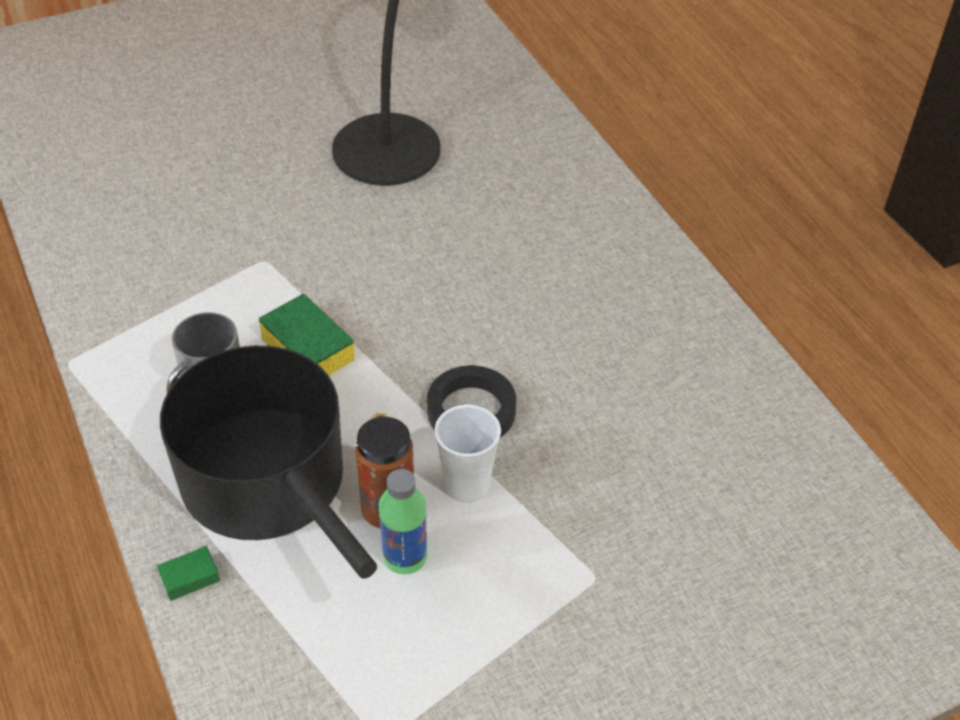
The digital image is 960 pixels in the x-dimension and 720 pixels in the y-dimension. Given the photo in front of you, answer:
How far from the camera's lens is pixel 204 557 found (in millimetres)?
1386

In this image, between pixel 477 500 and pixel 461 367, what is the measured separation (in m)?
0.19

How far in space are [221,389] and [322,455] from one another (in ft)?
0.64

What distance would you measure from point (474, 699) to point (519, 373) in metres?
0.46

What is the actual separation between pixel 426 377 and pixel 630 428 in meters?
0.27

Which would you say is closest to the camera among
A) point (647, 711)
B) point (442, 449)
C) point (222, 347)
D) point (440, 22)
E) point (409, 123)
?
point (647, 711)

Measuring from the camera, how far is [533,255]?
1.75m

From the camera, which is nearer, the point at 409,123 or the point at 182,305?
the point at 182,305

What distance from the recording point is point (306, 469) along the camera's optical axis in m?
1.37

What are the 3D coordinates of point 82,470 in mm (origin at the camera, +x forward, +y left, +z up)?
(2450, 776, -216)

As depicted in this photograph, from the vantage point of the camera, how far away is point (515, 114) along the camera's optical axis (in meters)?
1.97

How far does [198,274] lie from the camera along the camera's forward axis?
5.631 feet

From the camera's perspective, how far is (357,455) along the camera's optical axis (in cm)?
136.2

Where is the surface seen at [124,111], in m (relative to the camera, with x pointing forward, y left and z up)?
(1.957, 0.555, 0.388)

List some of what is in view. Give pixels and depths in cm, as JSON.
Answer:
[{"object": "cup", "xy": [467, 438], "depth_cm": 146.3}, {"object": "pot", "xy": [257, 438], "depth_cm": 152.1}]

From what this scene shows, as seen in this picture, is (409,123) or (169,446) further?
(409,123)

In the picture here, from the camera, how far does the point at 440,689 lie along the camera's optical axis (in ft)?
4.29

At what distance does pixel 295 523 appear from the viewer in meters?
1.43
